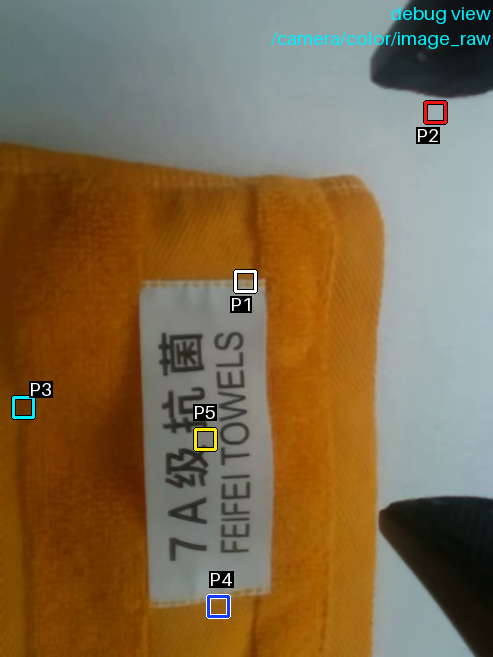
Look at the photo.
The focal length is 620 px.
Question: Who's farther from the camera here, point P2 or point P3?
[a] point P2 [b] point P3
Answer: a

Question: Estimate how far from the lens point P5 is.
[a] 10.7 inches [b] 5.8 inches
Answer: b

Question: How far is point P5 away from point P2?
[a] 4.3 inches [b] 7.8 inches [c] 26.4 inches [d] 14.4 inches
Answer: a

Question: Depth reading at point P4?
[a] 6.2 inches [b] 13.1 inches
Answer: a

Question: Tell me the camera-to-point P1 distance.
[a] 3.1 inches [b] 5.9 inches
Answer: b

